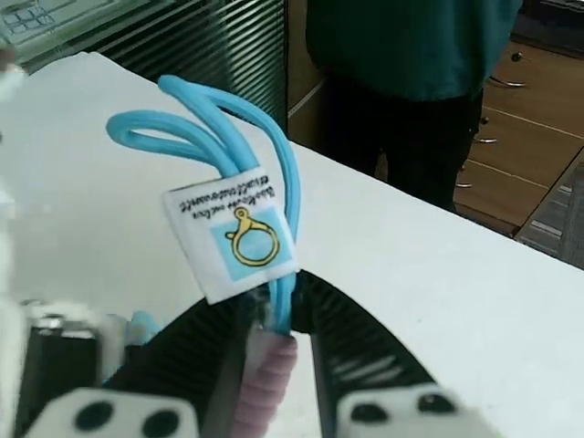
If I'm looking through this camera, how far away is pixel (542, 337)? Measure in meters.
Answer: The depth is 0.389 m.
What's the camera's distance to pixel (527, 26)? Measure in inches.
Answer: Close to 43.0 in.
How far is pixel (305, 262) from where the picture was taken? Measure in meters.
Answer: Estimated at 0.429 m.
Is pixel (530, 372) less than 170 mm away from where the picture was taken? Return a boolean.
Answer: false
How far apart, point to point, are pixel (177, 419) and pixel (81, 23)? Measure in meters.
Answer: Close to 0.780 m.
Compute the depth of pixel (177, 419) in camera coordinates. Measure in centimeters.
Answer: The depth is 7.5 cm.
